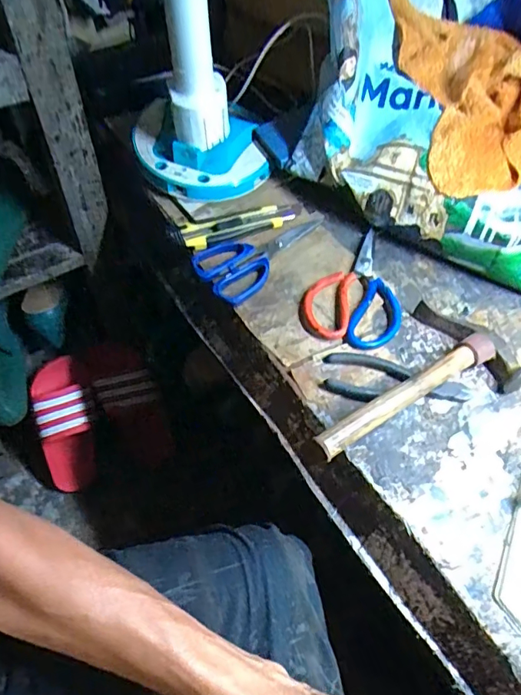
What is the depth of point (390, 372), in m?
0.52
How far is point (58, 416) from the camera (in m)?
0.90
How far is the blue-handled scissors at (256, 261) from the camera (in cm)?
59.8
